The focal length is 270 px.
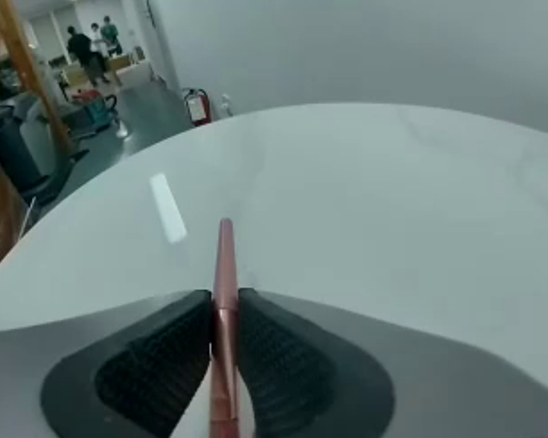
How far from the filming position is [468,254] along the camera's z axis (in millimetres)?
169

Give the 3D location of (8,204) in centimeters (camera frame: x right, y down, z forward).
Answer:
(-151.2, -0.1, 113.1)

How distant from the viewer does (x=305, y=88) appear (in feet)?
2.271

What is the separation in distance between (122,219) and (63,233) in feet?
0.214

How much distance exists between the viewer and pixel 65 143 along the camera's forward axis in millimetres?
1898

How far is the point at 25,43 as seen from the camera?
52.95 inches

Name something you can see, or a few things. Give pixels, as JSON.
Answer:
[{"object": "slim pink stick", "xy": [221, 322]}]

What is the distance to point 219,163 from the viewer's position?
0.905ft

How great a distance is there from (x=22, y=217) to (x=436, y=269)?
1.960m

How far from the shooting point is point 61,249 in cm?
20.3

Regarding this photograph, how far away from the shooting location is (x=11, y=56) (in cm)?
129.7

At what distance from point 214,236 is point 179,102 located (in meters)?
3.070

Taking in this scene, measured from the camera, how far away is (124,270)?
18.7 centimetres

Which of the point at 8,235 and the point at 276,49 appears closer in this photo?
the point at 276,49

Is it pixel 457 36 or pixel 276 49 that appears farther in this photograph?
pixel 276 49

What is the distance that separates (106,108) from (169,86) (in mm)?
1039

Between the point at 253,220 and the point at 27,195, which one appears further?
the point at 27,195

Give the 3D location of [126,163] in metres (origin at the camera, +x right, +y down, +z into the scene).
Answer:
(-0.181, -0.063, 0.297)
